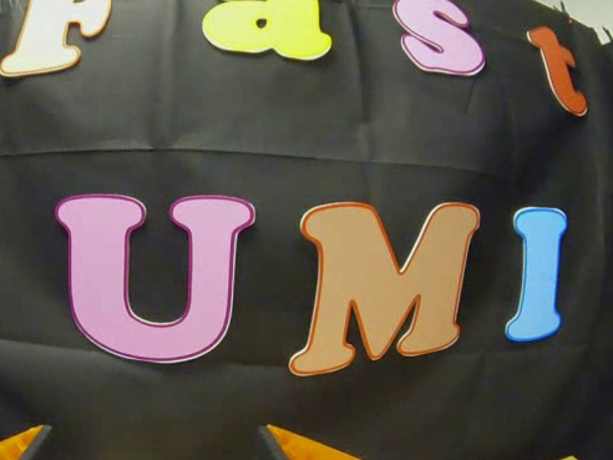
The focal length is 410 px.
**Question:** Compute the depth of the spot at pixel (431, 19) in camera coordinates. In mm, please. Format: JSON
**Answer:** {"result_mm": 679}

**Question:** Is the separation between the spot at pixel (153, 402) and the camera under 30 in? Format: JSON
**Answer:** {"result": true}

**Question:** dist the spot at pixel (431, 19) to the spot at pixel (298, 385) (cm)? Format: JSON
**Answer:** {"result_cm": 81.0}

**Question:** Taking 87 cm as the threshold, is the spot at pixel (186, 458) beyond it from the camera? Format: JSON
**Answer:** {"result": false}

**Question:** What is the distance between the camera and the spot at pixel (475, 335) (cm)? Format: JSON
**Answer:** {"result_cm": 67.1}

